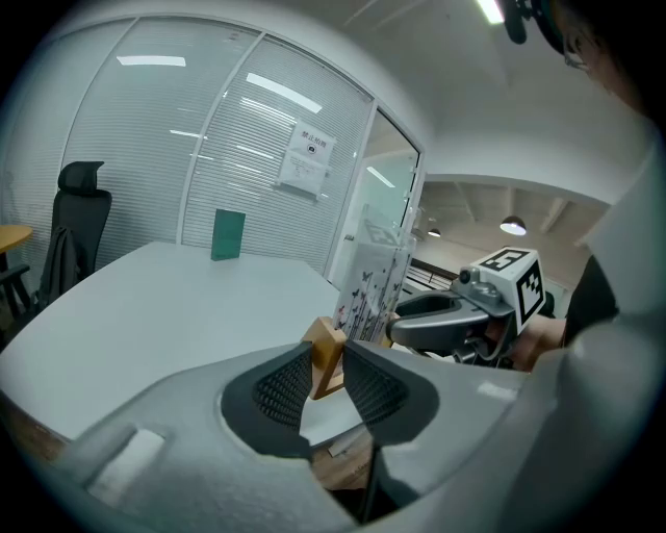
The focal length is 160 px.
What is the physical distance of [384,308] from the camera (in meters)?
0.137

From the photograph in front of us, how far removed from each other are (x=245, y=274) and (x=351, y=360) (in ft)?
2.253

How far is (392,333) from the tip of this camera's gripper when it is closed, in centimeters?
6.1

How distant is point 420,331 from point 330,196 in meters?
1.205

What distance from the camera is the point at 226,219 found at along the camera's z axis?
67.2 centimetres

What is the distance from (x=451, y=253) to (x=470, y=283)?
6.346 meters

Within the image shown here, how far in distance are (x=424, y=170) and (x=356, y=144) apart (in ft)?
3.783

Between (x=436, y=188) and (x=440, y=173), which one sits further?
(x=436, y=188)

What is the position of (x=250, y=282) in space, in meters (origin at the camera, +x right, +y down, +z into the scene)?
(-0.326, 0.074, 0.593)

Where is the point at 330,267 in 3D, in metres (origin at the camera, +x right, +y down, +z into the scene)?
(-0.006, 0.023, 1.379)

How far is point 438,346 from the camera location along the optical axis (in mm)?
124

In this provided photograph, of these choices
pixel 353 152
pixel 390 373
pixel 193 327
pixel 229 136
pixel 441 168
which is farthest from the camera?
pixel 441 168

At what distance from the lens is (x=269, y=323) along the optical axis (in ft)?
1.332

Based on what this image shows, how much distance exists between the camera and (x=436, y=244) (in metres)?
5.293

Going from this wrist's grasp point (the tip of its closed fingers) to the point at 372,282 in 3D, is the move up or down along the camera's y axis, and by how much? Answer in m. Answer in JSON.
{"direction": "up", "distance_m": 0.040}

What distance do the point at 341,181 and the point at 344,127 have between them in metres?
0.467

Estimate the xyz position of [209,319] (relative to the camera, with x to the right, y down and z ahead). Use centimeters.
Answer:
(-31.0, 14.0, 33.2)

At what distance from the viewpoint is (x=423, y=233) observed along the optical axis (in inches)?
203.29

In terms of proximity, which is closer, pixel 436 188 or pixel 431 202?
pixel 436 188

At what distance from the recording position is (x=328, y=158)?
3.452ft

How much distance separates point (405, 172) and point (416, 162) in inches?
7.94

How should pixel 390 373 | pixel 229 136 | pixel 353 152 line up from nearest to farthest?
pixel 390 373 → pixel 229 136 → pixel 353 152

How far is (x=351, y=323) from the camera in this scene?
0.120 metres

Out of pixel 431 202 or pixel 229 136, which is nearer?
pixel 229 136

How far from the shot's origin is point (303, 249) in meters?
1.191

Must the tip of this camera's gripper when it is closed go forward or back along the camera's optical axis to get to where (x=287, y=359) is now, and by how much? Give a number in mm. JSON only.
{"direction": "back", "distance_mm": 30}

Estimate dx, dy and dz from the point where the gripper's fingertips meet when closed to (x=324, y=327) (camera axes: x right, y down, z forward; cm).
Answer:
(-1.3, -0.8, -0.1)
